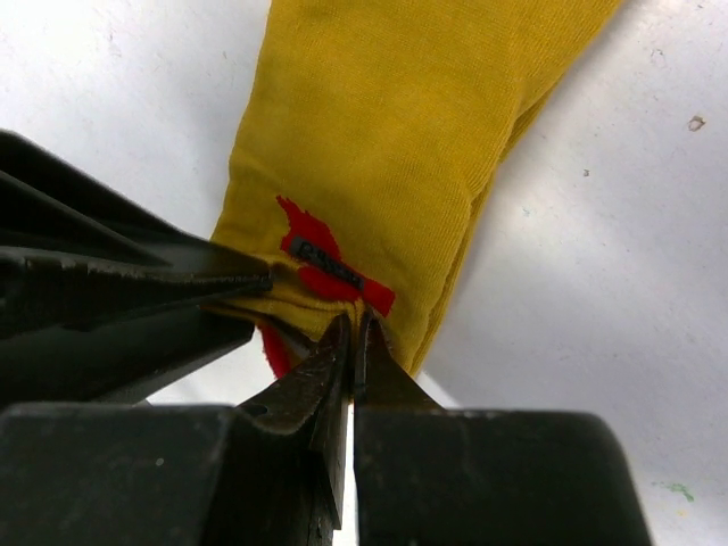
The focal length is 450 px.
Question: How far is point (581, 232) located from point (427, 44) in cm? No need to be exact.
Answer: 6

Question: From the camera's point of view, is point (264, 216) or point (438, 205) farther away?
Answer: point (264, 216)

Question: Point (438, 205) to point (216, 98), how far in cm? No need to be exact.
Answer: 9

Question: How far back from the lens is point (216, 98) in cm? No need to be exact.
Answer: 15

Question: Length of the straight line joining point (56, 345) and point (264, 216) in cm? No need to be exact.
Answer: 7

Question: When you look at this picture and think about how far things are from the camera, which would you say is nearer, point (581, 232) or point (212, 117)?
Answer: point (581, 232)

